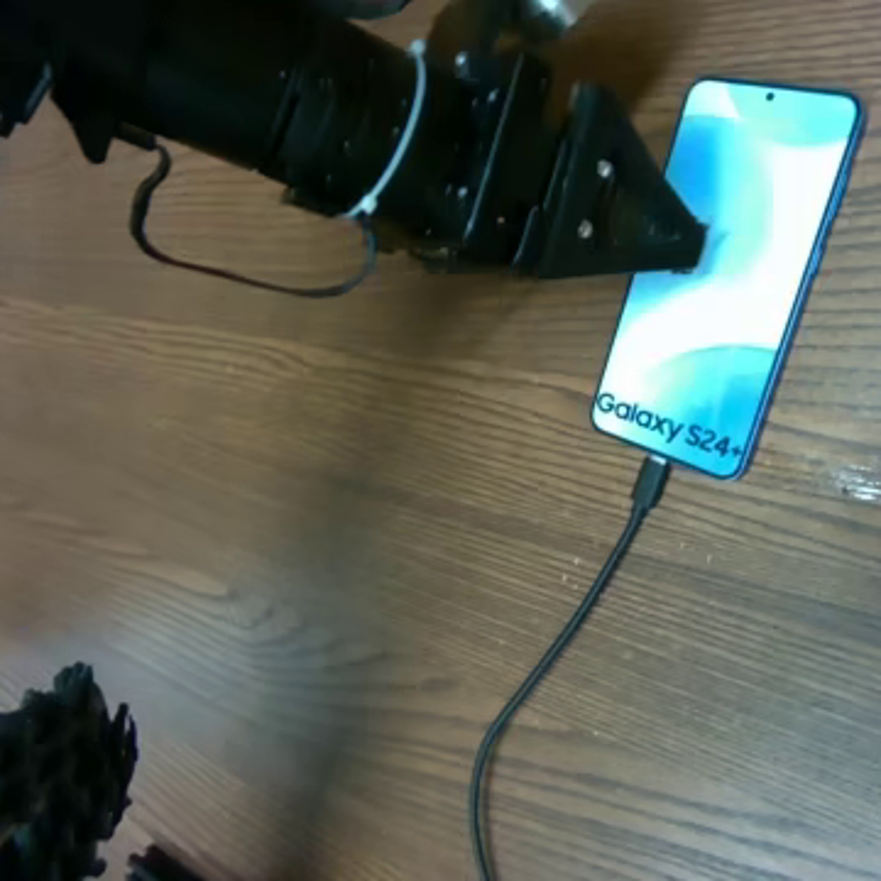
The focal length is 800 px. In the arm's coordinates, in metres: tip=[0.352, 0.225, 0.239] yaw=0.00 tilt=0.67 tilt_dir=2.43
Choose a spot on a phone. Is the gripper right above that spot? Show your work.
Phone: at (764, 148)
Going straight down, the gripper lands at: (864, 525)
Offset right in the picture ≈ -0.037 m
Offset up in the picture ≈ 0.150 m
Picture right, in the arm's axes = (cos(yaw), sin(yaw)) = (cos(0.00), sin(0.00)) = (1.000, 0.000)
Picture up, in the arm's axes = (-sin(yaw), cos(yaw)) = (0.000, 1.000)
Move = offset right * picture right + offset up * picture up = -0.037 * (1.000, 0.000) + 0.150 * (0.000, 1.000) = (-0.037, 0.150) m
New position = tip + move = (0.352, 0.225) + (-0.037, 0.150) = (0.315, 0.375) m
Length of the move = sqrt((-0.037)^2 + 0.150^2) = 0.154 m
Lined up (within 0.02 m)? 0.154 >= 0.02, so no
